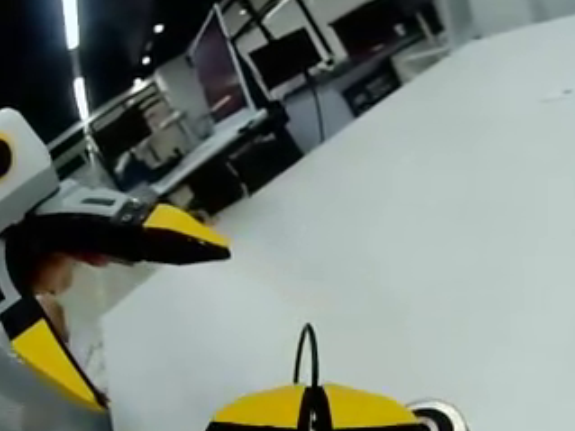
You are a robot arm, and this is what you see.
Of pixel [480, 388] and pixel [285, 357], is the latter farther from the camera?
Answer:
Yes.
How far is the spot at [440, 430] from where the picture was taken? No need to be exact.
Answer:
Approximately 132 mm.
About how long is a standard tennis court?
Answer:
A standard tennis court is about 23.8 metres long.
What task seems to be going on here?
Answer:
It looks like two grippers are working over a white table, perhaps handling a thin black loop.
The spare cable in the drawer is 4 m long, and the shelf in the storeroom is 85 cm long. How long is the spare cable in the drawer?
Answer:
4 m
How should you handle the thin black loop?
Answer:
Grip it gently and avoid bending it.
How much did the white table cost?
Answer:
I can't tell the table's price from a photo.
